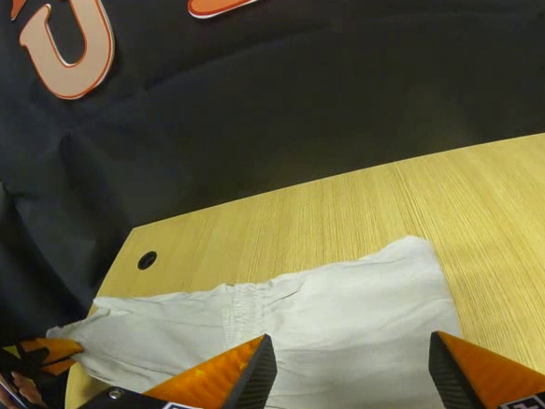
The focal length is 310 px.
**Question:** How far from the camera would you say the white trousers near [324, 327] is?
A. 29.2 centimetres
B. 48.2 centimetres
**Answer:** A

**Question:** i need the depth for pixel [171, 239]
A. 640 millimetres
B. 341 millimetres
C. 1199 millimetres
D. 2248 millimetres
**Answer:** A

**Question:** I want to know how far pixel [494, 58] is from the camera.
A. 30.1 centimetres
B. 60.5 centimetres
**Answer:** A

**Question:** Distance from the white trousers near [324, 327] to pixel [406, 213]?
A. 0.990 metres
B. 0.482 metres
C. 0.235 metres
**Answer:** C

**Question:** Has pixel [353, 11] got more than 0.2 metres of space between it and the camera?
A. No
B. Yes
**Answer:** B

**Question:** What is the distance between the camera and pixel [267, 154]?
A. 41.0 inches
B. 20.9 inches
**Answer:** B

